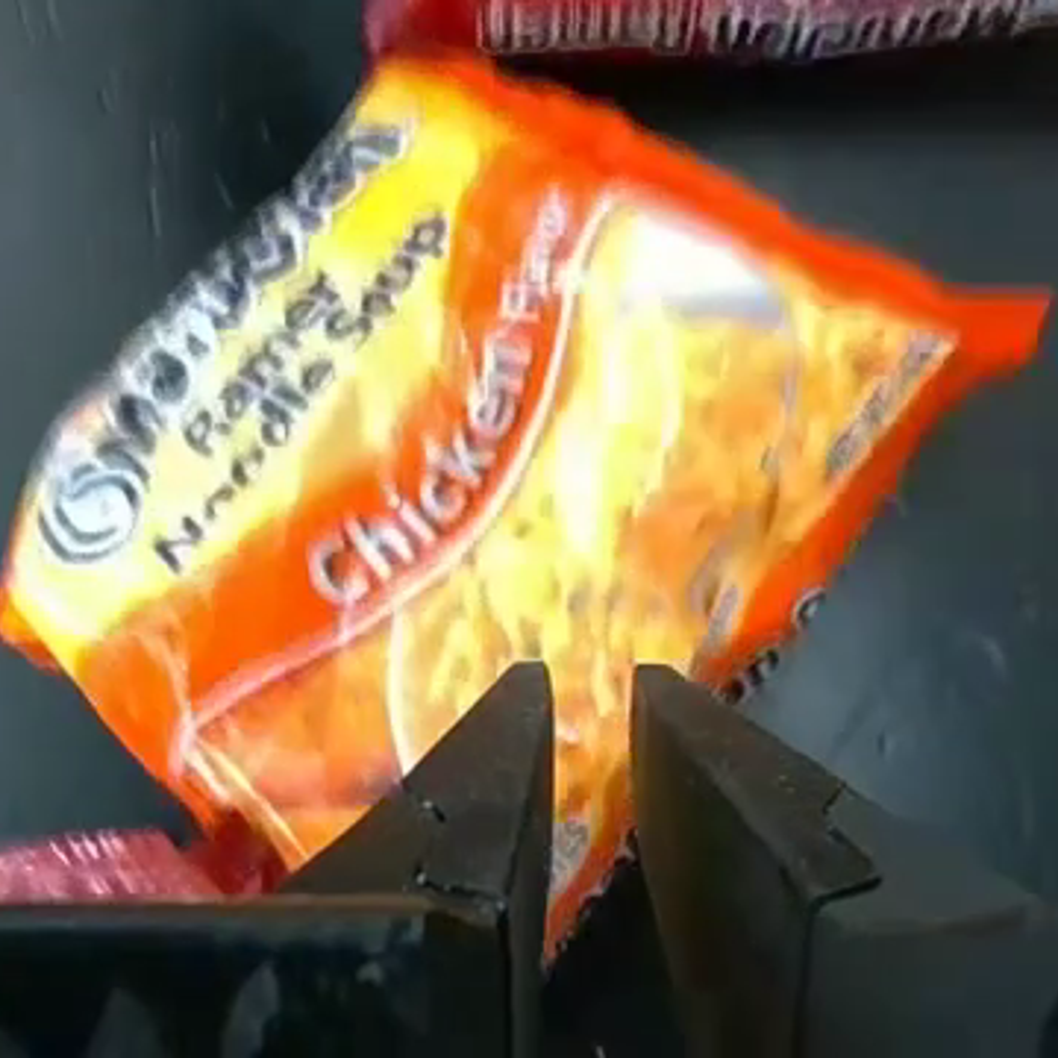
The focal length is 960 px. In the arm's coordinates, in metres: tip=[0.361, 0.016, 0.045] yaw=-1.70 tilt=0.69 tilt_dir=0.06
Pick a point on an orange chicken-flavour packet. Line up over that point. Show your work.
Orange chicken-flavour packet: pixel (498, 468)
Spot straight below the gripper: (602, 722)
Offset right in the image: about -0.014 m
Offset up in the image: about 0.036 m
Image right, in the arm's axes = (cos(yaw), sin(yaw)) = (cos(-1.70), sin(-1.70)) = (-0.129, -0.992)
Image up, in the arm's axes = (-sin(yaw), cos(yaw)) = (0.992, -0.129)
Move = offset right * image right + offset up * image up = -0.014 * (-0.129, -0.992) + 0.036 * (0.992, -0.129) = (0.038, 0.009) m
Target = tip + move = (0.361, 0.016) + (0.038, 0.009) = (0.399, 0.025) m
Length of the move = sqrt(0.038^2 + 0.009^2) = 0.039 m
Lined up before the move (within 0.02 m)? 0.039 >= 0.02, so no
